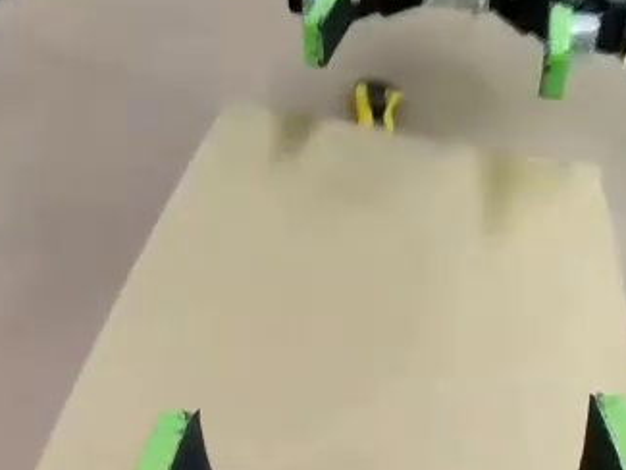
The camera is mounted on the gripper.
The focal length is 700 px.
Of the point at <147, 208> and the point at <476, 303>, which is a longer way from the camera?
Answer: the point at <147, 208>
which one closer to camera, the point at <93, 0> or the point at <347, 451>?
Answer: the point at <347, 451>
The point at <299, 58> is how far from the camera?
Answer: 53.8 centimeters
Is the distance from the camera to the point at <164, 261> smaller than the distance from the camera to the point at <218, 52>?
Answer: yes
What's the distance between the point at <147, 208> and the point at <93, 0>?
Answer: 26.2 centimeters
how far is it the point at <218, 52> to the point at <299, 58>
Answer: 6.5 centimeters
